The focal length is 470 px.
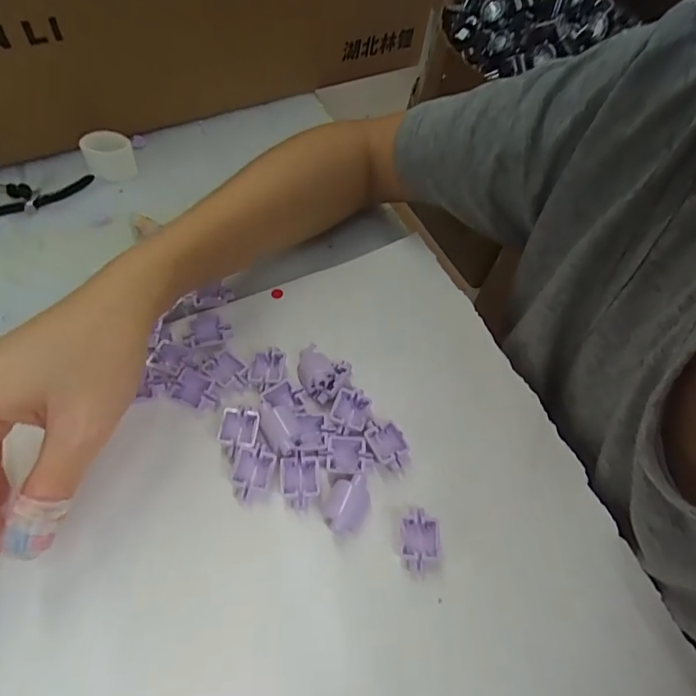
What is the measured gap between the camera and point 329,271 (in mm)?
317

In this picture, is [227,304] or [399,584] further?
[227,304]

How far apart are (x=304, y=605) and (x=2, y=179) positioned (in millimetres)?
359

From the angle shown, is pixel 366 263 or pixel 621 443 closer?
pixel 621 443

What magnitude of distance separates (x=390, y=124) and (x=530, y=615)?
0.987 ft

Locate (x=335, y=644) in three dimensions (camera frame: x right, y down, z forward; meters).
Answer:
(-0.006, 0.150, 0.236)

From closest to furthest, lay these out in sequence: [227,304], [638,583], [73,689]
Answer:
[73,689] → [638,583] → [227,304]

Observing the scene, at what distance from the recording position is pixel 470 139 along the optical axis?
256mm

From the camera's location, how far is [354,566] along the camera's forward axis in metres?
0.254

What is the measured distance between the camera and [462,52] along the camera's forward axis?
0.905 metres

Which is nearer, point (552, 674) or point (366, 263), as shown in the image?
point (552, 674)

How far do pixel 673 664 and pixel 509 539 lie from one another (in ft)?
0.273

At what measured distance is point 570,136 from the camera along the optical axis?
0.222 metres

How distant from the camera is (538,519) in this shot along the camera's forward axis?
0.806ft

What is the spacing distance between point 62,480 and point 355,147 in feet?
0.795

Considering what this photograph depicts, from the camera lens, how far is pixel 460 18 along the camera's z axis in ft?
3.146

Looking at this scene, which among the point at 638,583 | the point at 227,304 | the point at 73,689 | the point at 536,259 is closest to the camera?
the point at 73,689

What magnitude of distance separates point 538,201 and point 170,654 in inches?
11.52

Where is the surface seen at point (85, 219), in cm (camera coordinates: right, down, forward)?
(-18.3, -9.0, 32.5)

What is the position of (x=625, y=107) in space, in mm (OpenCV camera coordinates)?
(120, -104, 202)

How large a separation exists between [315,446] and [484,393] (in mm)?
102

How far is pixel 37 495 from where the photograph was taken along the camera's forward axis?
0.177 m

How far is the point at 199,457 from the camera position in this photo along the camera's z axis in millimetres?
257
